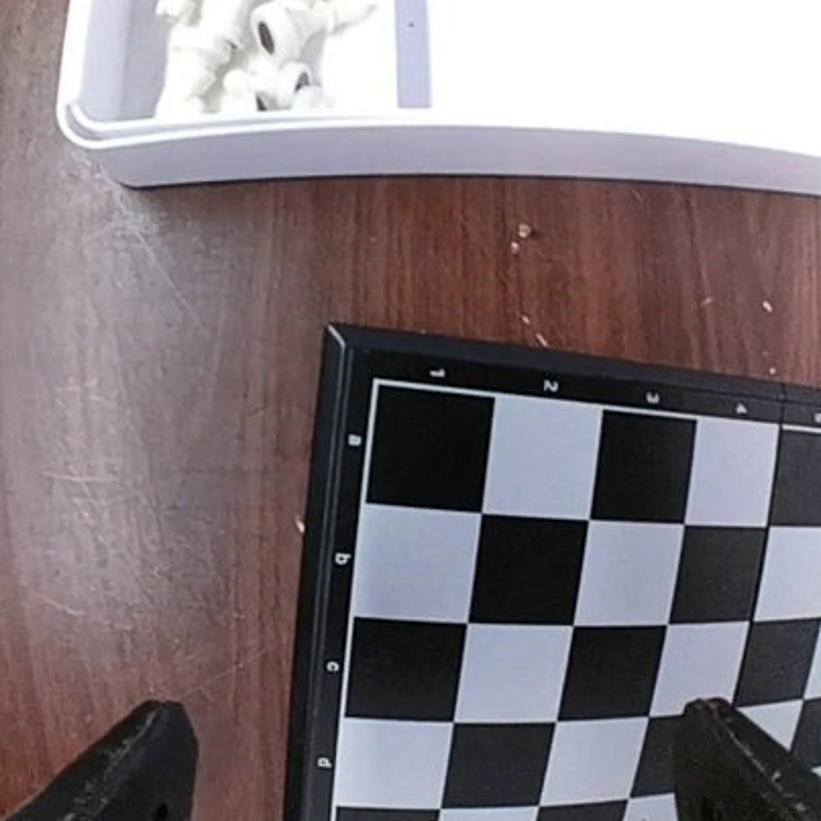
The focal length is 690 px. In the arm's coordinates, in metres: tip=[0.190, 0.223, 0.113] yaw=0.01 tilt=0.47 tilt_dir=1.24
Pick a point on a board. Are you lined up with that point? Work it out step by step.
Board: pixel (565, 546)
Going straight down, the gripper lands at: (379, 594)
Offset right in the picture ~ 0.052 m
Offset up in the picture ~ 0.010 m
Picture right, in the arm's axes = (cos(yaw), sin(yaw)) = (cos(0.01), sin(0.01)) = (1.000, 0.010)
Picture up, in the arm's axes = (-sin(yaw), cos(yaw)) = (-0.010, 1.000)
Move = offset right * picture right + offset up * picture up = 0.052 * (1.000, 0.010) + 0.010 * (-0.010, 1.000) = (0.052, 0.011) m
Goal = tip + move = (0.190, 0.223) + (0.052, 0.011) = (0.242, 0.234) m
Length of the move = sqrt(0.052**2 + 0.011**2) = 0.053 m
Lined up (within 0.02 m)? 0.053 >= 0.02, so no
